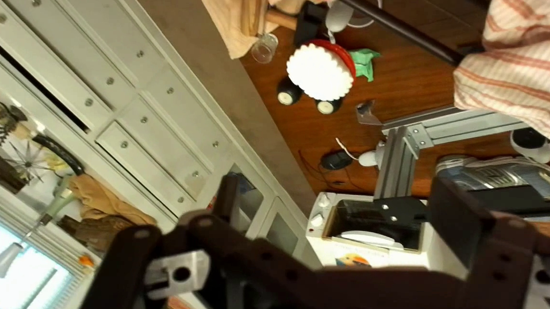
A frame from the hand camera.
1. What's the depth to point (355, 254)? Answer in a sentence.
It's roughly 1.02 m from the lens.
2. Work out how far point (169, 76) is from point (250, 141). Answer in a sentence.
My estimate is 0.70 m.
3. depth of point (264, 148) relative to point (547, 81), how much more
Tell me briefly.
About 2.04 m.
4. From this vantage point, how far off is point (226, 95)? Answer in a sentence.
The depth is 2.12 m.
5. Give me the direct distance from point (547, 81) to point (226, 95). Tell me briefly.
About 1.88 m.
